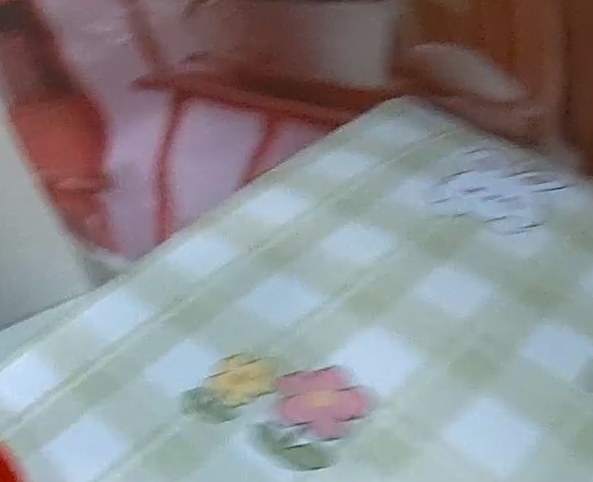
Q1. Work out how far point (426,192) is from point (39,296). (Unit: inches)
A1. 38.1 inches

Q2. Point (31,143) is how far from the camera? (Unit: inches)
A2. 34.7 inches

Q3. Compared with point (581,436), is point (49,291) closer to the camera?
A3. No

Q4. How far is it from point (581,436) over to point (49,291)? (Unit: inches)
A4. 43.3 inches

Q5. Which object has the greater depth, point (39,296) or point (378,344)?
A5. Point (39,296)

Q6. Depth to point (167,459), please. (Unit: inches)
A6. 10.9 inches

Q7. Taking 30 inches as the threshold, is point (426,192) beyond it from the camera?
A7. No

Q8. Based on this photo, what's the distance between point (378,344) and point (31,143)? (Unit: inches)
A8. 28.4 inches

